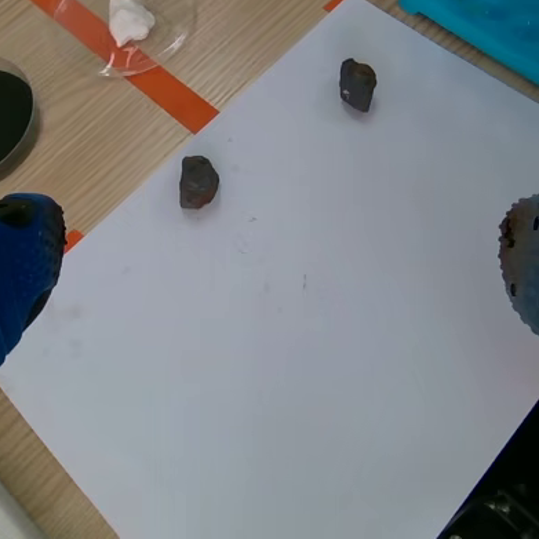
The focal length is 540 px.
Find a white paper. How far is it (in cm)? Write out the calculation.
Position in the image: (299, 359)
Edges: (130, 198), (513, 430)
Size in the image = √((513 − 130)² + (430 − 198)²) = 448 px
Actual size ≈ 21.0 cm
Distance from the camera = focal length × actual size / size in the image = 540 × 21.0 / 448 = 25.3 cm
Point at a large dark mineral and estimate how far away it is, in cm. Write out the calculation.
Position in the image: (200, 179)
Edges: (199, 156), (199, 208)
Size in the image = 208 − 156 = 52 px
Actual size ≈ 2.6 cm
Distance from the camera = focal length × actual size / size in the image = 540 × 2.6 / 52 = 27.0 cm
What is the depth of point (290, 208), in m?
0.279
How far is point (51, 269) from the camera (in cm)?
10.7
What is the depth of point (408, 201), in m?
0.276
